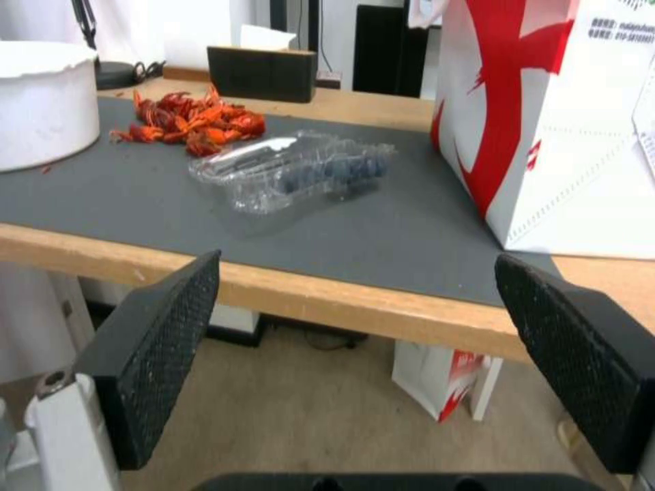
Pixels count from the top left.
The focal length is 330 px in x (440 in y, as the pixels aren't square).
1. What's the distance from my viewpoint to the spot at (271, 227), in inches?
About 13.9 inches from the camera.
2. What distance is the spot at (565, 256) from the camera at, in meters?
Roughly 0.344 meters from the viewpoint.
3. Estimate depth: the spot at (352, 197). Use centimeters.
It's 41.4 centimeters away.
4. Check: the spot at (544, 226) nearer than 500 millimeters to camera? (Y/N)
Y
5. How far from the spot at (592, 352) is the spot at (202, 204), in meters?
Close to 0.373 meters.
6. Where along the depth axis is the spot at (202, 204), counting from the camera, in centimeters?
38.2 centimeters from the camera.
